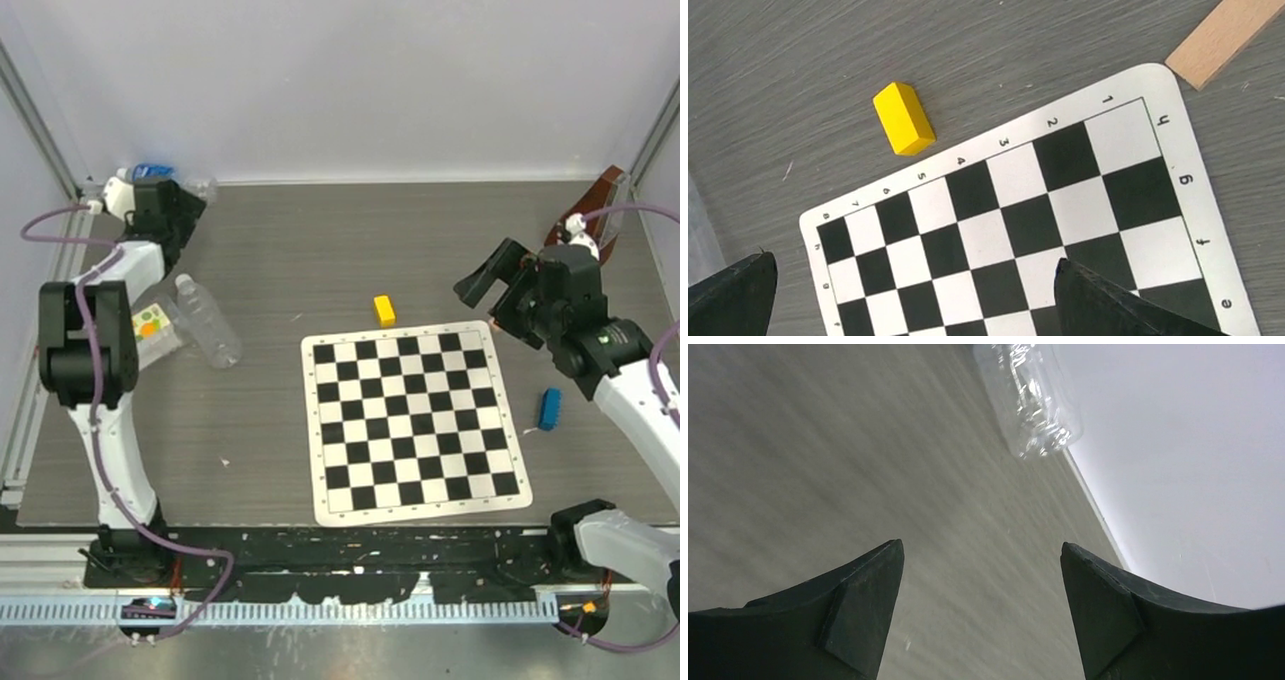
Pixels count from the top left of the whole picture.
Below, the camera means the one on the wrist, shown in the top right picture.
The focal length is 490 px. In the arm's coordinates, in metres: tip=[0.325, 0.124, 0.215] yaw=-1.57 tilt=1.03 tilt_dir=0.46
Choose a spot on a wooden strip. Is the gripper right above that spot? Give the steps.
Wooden strip: at (1244, 13)
Going straight down, the gripper lands at: (1103, 241)
Gap right in the image ≈ 0.075 m
Gap up in the image ≈ 0.122 m
Image right, in the arm's axes = (cos(yaw), sin(yaw)) = (cos(-1.57), sin(-1.57)) = (0.001, -1.000)
Image up, in the arm's axes = (-sin(yaw), cos(yaw)) = (1.000, 0.001)
Move = gap right * image right + gap up * image up = 0.075 * (0.001, -1.000) + 0.122 * (1.000, 0.001) = (0.122, -0.075) m
New position = tip + move = (0.325, 0.124) + (0.122, -0.075) = (0.447, 0.049) m
Distance to move = sqrt(0.122^2 + (-0.075)^2) = 0.143 m
Lined up (within 0.02 m)? 0.143 >= 0.02, so no
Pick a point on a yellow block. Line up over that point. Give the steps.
Yellow block: at (903, 119)
Going straight down, the gripper lands at: (1103, 241)
Gap right in the image ≈ -0.139 m
Gap up in the image ≈ 0.088 m
Image right, in the arm's axes = (cos(yaw), sin(yaw)) = (cos(-1.57), sin(-1.57)) = (0.001, -1.000)
Image up, in the arm's axes = (-sin(yaw), cos(yaw)) = (1.000, 0.001)
Move = gap right * image right + gap up * image up = -0.139 * (0.001, -1.000) + 0.088 * (1.000, 0.001) = (0.088, 0.139) m
New position = tip + move = (0.325, 0.124) + (0.088, 0.139) = (0.413, 0.263) m
Distance to move = sqrt(0.088^2 + 0.139^2) = 0.165 m
Lined up to begin with (within 0.02 m)? 0.165 >= 0.02, so no
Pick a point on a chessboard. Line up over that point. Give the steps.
Chessboard: at (1027, 282)
Going straight down, the gripper lands at: (1103, 241)
Gap right in the image ≈ -0.053 m
Gap up in the image ≈ -0.031 m
Image right, in the arm's axes = (cos(yaw), sin(yaw)) = (cos(-1.57), sin(-1.57)) = (0.001, -1.000)
Image up, in the arm's axes = (-sin(yaw), cos(yaw)) = (1.000, 0.001)
Move = gap right * image right + gap up * image up = -0.053 * (0.001, -1.000) + (-0.031) * (1.000, 0.001) = (-0.031, 0.053) m
New position = tip + move = (0.325, 0.124) + (-0.031, 0.053) = (0.294, 0.177) m
Distance to move = sqrt((-0.031)^2 + 0.053^2) = 0.061 m
Lined up to begin with (within 0.02 m)? 0.061 >= 0.02, so no
